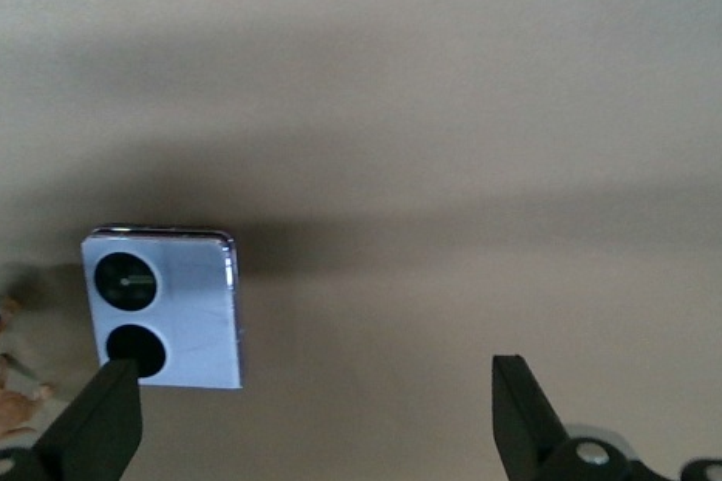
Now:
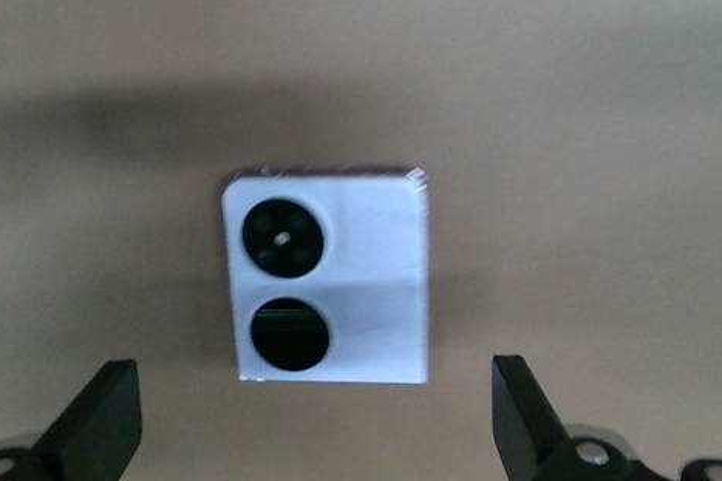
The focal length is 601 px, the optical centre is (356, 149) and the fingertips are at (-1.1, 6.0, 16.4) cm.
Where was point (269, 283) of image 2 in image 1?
[118, 314]
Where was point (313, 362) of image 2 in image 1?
[155, 371]
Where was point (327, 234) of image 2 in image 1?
[158, 280]
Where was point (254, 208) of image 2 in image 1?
[103, 258]
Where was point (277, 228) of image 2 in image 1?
[121, 274]
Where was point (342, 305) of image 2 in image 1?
[172, 331]
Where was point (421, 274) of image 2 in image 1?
[230, 310]
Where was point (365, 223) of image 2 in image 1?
[185, 273]
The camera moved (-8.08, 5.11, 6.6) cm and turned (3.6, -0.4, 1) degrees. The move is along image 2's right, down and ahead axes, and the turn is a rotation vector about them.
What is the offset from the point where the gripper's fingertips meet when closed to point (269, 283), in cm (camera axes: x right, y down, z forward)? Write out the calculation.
Match in image 1: (118, 314)
Lens distortion: small
Corrected for the turn = (118, 314) rotated by (-3.6, 0.4, -1) degrees = (121, 359)
Disparity in x = 121 − 269 = -148 px
Pixels from centre = 121 − 356 = -235 px
Depth = (focal length × move right − pixels from centre × move ahead) / disparity = (601 × (-8.08) − (-235) × 6.6) / (-148) = (-4856.08 − (-1551)) / (-148) = -3305.08 / (-148) = 22.3 cm
Right of the camera = (x − centre x) × depth / focal length = (269 − 356) × 22.3 / 601 = -3.2 cm
Down from the camera = (y − centre y) × depth / focal length = (283 − 149) × 22.3 / 601 = 5.0 cm
From the fingertips = (right, down, depth) − fingertips = (-3.2, 5.0, 22.3) − (-1.1, 6.0, 16.4) = (-2.1, -1.0, 5.9) cm
Would closing now pinch that exact spot? no
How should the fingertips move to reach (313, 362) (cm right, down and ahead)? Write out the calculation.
Match in image 1: (155, 371)
Lens distortion: small
Corrected for the turn = (155, 371) rotated by (-3.6, 0.4, -1) degrees = (159, 418)
Disparity in x = 159 − 313 = -154 px
Pixels from centre = 159 − 356 = -197 px
Depth = (focal length × move right − pixels from centre × move ahead) / disparity = (601 × (-8.08) − (-197) × 6.6) / (-154) = (-4856.08 − (-1300.2)) / (-154) = -3555.88 / (-154) = 23.1 cm
Right of the camera = (x − centre x) × depth / focal length = (313 − 356) × 23.1 / 601 = -1.7 cm
Down from the camera = (y − centre y) × depth / focal length = (362 − 149) × 23.1 / 601 = 8.2 cm
From the fingertips = (right, down, depth) − fingertips = (-1.7, 8.2, 23.1) − (-1.1, 6.0, 16.4) = (-0.6, 2.2, 6.7) cm
Would closing now pinch that exact spot? no
